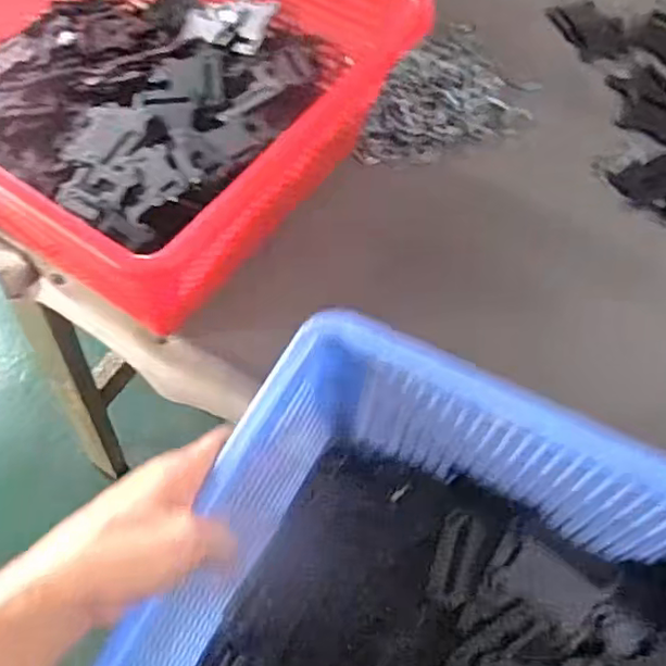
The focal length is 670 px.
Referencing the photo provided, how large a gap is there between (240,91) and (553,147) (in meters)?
0.275

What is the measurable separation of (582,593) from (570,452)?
78mm

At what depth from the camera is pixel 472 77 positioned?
643 mm

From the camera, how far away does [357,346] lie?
1.150 ft

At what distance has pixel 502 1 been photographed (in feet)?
2.380

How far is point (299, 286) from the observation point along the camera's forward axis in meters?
0.569

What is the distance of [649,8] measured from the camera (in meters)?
0.746

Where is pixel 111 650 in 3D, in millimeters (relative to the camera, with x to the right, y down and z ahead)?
(-98, 141, 272)

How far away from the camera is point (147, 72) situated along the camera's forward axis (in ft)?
1.752

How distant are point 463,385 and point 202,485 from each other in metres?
0.135

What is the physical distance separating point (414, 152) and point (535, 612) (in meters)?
0.385

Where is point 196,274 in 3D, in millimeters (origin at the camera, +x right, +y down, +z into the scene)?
(-92, -37, 435)

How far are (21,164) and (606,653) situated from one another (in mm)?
512

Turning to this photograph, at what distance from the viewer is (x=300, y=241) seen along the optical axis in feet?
1.899

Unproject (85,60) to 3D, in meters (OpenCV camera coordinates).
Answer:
(-0.210, -0.227, 0.556)

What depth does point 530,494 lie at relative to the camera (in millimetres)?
369

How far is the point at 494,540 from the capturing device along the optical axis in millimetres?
363
